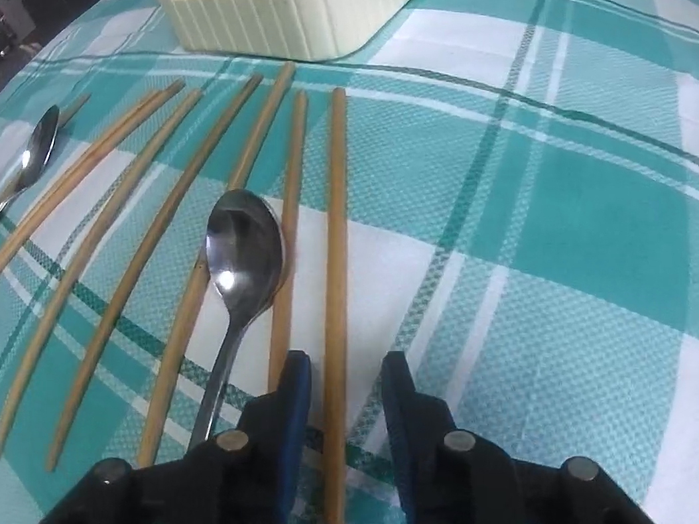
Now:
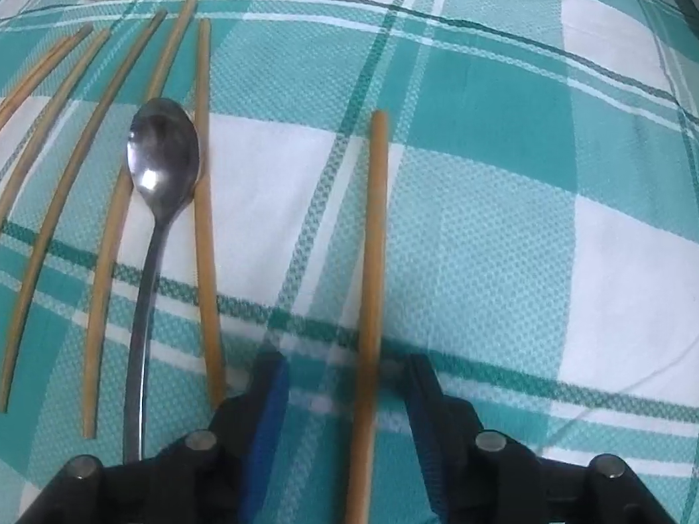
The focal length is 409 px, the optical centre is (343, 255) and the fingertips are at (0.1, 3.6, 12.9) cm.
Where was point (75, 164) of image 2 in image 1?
[154, 237]
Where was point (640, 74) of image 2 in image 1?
out of view
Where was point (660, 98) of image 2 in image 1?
out of view
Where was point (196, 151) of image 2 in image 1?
[279, 255]
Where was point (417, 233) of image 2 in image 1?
[510, 377]
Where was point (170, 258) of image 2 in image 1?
[241, 369]
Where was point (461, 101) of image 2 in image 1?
[574, 215]
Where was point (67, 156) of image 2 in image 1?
[146, 226]
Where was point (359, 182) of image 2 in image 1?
[455, 311]
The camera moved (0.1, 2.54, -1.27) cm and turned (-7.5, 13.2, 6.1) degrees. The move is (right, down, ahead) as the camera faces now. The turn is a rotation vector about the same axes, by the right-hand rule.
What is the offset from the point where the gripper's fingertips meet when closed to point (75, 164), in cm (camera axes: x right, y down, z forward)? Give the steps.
Same point in image 1: (154, 237)
Lens distortion: too large to triangulate
Estimated depth ≈ 15.6 cm
Right of the camera ≈ -12.4 cm
Down from the camera ≈ -4.2 cm
From the fingertips = (right, down, depth) − fingertips = (-12.4, -4.2, 15.6) − (0.1, 3.6, 12.9) = (-12.5, -7.8, 2.7) cm
Is that point where the fingertips would close? no
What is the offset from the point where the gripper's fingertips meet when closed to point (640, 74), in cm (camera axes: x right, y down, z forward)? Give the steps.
Same point in image 1: out of view, so can't triangulate
Estimated depth ≈ 17.8 cm
Right of the camera ≈ 17.8 cm
Down from the camera ≈ -10.8 cm
From the fingertips = (right, down, depth) − fingertips = (17.8, -10.8, 17.8) − (0.1, 3.6, 12.9) = (17.7, -14.4, 4.9) cm
Is that point where the fingertips would close? no
